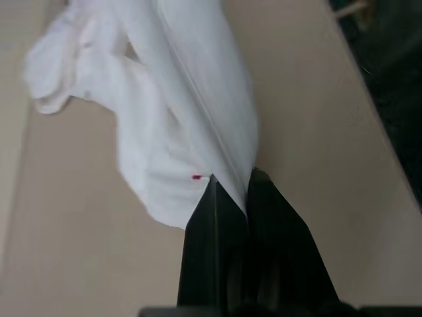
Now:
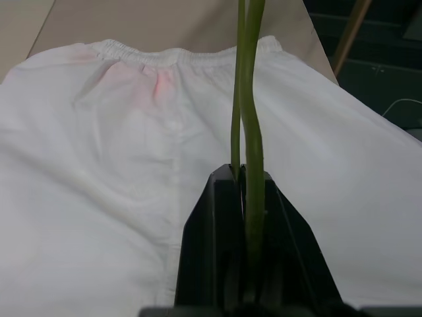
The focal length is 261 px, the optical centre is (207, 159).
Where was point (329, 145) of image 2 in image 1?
out of view
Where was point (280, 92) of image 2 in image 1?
out of view
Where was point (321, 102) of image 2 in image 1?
out of view
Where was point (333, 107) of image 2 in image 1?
out of view
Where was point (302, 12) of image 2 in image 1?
out of view
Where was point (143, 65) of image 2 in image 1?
out of view
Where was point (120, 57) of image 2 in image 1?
out of view
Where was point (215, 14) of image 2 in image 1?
out of view
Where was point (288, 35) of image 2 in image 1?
out of view
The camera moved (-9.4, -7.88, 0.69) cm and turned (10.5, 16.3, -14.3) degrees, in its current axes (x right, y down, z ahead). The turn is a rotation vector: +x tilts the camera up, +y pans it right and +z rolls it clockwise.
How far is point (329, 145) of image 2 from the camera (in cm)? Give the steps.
Match in image 1: out of view, so can't triangulate
Depth ≈ 22.7 cm
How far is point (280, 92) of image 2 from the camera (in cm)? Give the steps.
Match in image 1: out of view, so can't triangulate
Depth ≈ 25.7 cm
